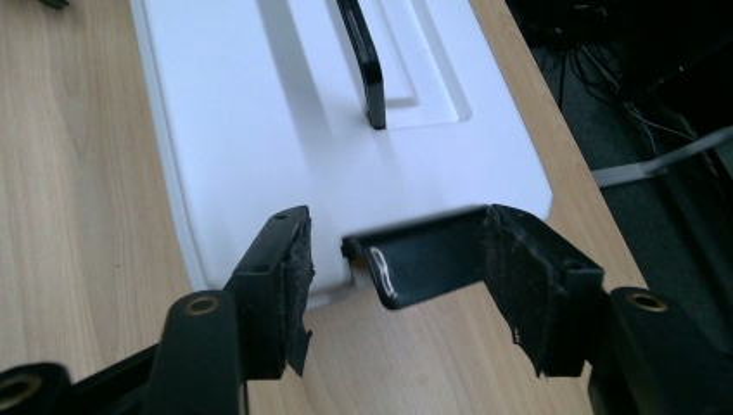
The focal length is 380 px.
**Quick one: how much further out is the spot at pixel <609, 25> than the spot at pixel <661, 319>?
Options: 98.1 centimeters | 69.7 centimeters | 138.1 centimeters**
138.1 centimeters

**Would the spot at pixel <94, 383> be more than 3 centimeters from the camera in this shot?
Options: Yes | No**
Yes

**Let me know the depth of the spot at pixel <365, 348>.
Options: 28.2 centimeters | 58.4 centimeters**
28.2 centimeters

**Is it more than 5 centimeters from the camera to the spot at pixel <360, 242>?
Options: No | Yes**
Yes

**Give the range difference of the spot at pixel <82, 204> relative to the spot at pixel <336, 232>.
Options: 12.1 centimeters | 6.5 centimeters**
12.1 centimeters

**In three-dimensional space, how far apart are the spot at pixel <336, 232> and the spot at pixel <661, 319>?
Options: 4.4 centimeters | 9.0 centimeters | 18.1 centimeters**
9.0 centimeters

**How far does the spot at pixel <365, 348> sit from the spot at pixel <82, 204>?
Options: 22.0 centimeters | 37.2 centimeters**
22.0 centimeters

